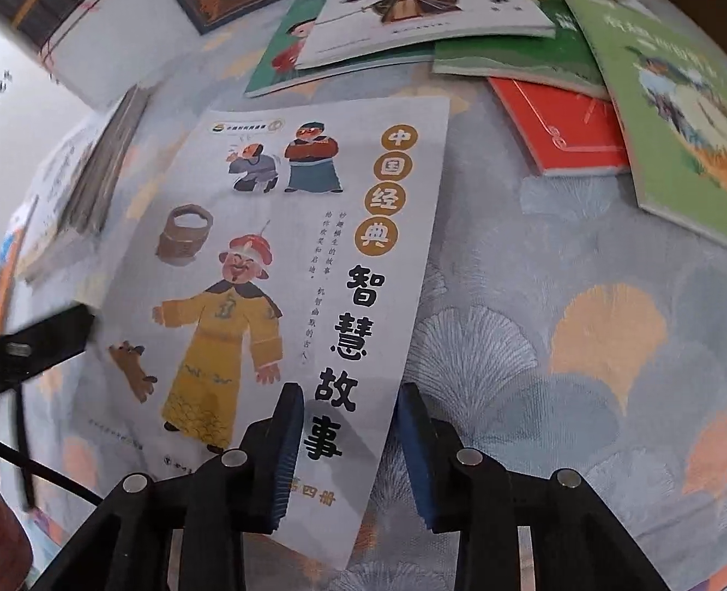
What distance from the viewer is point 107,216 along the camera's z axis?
213mm

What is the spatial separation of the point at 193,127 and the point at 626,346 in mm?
294

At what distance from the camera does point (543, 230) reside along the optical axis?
0.386 ft

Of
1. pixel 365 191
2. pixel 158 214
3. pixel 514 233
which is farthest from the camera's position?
pixel 158 214

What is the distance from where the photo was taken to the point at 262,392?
0.420 feet

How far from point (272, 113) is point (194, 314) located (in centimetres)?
13.1

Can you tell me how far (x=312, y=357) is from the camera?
0.127 meters

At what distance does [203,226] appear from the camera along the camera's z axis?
165 millimetres

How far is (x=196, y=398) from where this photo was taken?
13.5cm

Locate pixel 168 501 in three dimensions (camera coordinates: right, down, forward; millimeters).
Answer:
(-47, 50, 61)

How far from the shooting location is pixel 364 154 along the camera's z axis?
150 millimetres

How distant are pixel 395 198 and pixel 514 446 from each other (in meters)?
0.108

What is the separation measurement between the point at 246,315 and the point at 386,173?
8.8 centimetres

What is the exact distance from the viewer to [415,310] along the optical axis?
0.123 m

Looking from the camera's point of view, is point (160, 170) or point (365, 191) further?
point (160, 170)

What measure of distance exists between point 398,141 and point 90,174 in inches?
10.17

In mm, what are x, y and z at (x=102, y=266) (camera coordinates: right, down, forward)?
(-192, -23, 193)

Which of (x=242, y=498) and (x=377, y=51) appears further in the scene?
(x=377, y=51)

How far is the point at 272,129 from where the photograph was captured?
17.7 cm

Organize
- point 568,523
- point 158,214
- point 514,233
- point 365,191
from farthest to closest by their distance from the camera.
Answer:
point 158,214, point 365,191, point 514,233, point 568,523

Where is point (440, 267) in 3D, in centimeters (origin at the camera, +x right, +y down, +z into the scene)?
(2.9, -1.1, 12.5)

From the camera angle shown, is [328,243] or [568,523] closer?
[568,523]

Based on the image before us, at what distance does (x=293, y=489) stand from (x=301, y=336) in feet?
0.203
